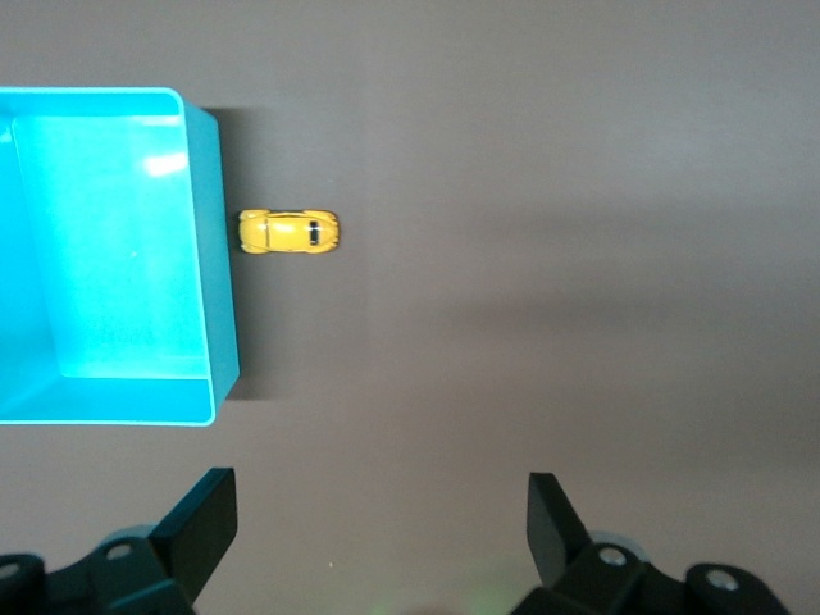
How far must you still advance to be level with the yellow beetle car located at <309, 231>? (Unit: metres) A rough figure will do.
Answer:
0.37 metres
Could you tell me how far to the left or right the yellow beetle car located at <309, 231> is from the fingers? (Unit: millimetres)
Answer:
101 millimetres to the left
